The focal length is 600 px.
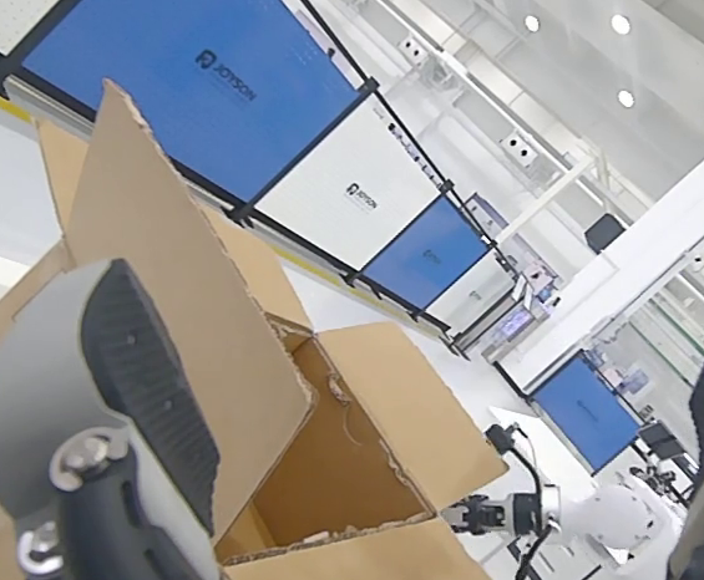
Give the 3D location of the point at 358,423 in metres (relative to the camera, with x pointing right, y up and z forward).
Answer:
(0.008, -0.133, 0.601)

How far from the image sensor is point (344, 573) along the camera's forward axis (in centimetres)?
35.7

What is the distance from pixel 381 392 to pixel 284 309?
13.5 cm

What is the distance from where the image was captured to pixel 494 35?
23.658 ft

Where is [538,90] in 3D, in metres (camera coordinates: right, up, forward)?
(2.295, 2.478, 7.061)

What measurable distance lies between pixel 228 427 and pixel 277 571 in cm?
8.9

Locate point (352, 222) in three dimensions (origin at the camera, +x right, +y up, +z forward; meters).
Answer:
(0.010, 0.486, 4.264)

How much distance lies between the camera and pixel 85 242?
0.372 m

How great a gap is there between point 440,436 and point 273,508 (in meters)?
0.186

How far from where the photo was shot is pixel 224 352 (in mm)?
286

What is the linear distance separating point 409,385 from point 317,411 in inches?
4.35

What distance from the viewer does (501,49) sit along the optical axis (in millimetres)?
7193

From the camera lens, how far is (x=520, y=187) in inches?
274.42

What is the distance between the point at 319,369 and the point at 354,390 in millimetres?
46

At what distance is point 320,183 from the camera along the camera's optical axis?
378.7 cm

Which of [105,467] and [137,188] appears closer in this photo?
[105,467]

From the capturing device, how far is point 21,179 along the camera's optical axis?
6.961ft

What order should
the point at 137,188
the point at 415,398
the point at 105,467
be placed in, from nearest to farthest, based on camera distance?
the point at 105,467, the point at 137,188, the point at 415,398

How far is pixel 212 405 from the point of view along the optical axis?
0.294m

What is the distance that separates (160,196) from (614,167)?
7267 mm

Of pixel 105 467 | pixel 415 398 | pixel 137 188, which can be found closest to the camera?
pixel 105 467
